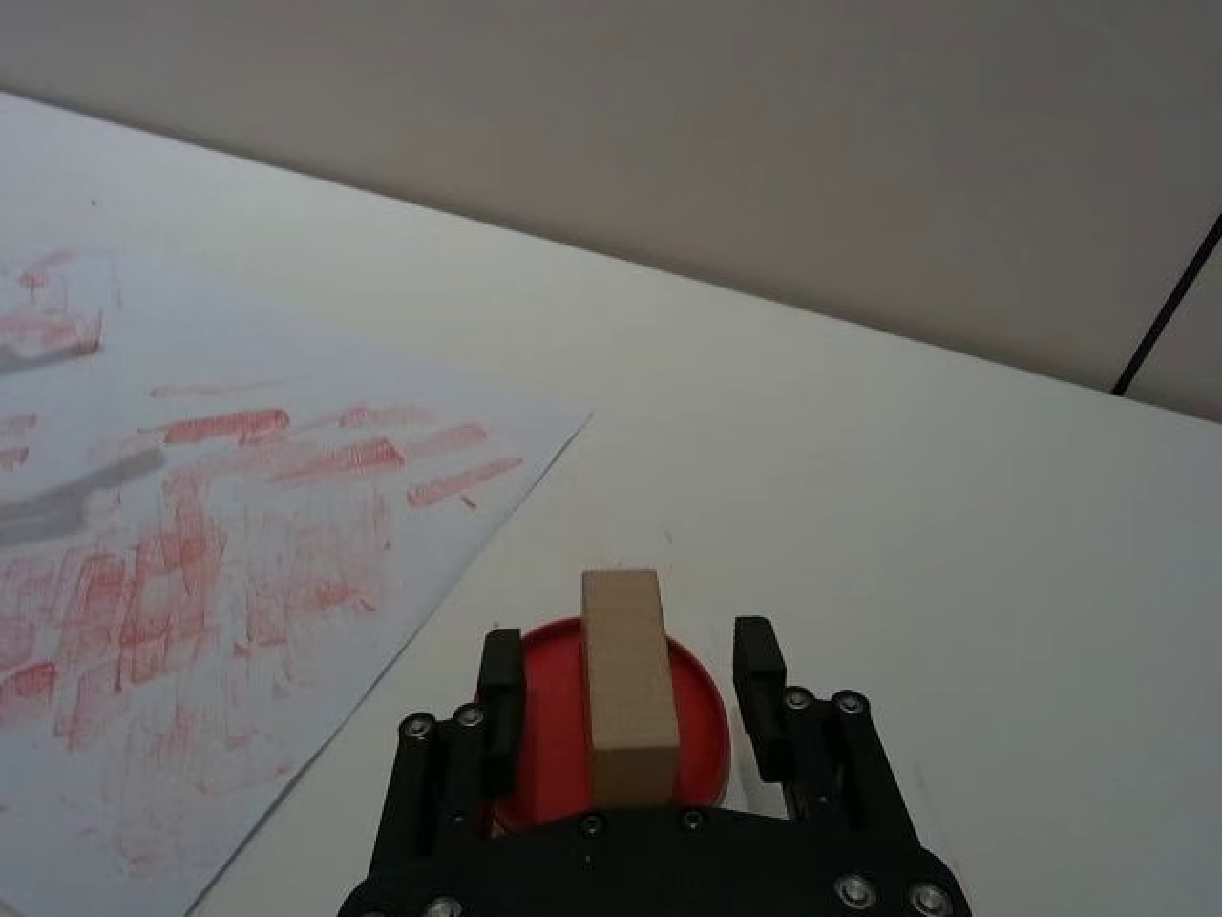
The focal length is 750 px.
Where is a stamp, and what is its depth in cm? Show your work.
Pixel: (632, 688)
Edge pixels: (587, 690), (671, 685)
Size in pixels = sqrt((671 - 587)**2 + (690 - 685)**2) = 84 px
True size ~ 1.7 cm
Depth = focal length * true size / size in pixels = 750 * 1.7 / 84 = 15.2 cm
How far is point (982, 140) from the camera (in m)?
0.288
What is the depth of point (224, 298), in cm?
34.3
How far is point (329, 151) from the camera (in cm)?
43.7
